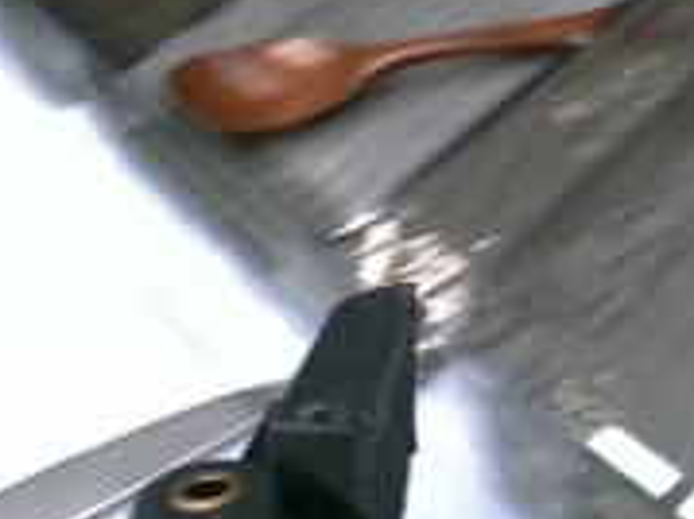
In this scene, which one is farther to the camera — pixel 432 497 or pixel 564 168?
pixel 564 168

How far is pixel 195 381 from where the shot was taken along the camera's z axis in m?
0.255

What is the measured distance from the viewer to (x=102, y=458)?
0.248 m

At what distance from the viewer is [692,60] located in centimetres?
25.7

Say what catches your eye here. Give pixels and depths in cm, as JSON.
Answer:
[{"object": "wooden spoon", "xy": [327, 75], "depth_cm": 29.5}]

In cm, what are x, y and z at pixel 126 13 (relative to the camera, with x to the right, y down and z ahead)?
(-8.5, -9.7, 35.4)

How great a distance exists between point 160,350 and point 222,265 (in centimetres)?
3.3

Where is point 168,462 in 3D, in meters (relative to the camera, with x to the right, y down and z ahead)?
(-0.048, 0.056, 0.239)

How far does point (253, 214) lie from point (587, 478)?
0.460 feet

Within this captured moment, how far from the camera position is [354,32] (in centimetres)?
32.1

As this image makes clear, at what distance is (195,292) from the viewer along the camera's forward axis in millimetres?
273

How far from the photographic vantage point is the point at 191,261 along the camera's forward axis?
281 millimetres

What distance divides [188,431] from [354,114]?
12.1 cm

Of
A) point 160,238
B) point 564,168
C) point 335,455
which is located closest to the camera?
point 335,455

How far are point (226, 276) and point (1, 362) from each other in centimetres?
7.3

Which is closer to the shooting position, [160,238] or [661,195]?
[661,195]

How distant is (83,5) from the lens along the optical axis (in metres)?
0.367

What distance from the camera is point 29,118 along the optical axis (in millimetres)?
341
